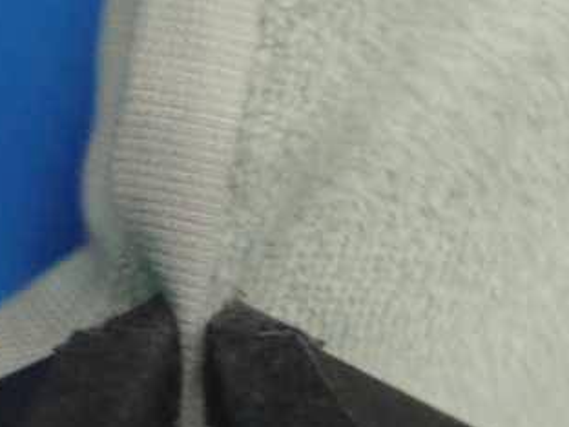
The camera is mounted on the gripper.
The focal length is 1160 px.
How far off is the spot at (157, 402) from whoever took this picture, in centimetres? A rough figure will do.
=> 12 cm
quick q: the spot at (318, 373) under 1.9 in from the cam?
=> Nope
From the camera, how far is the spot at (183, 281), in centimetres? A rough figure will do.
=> 15 cm
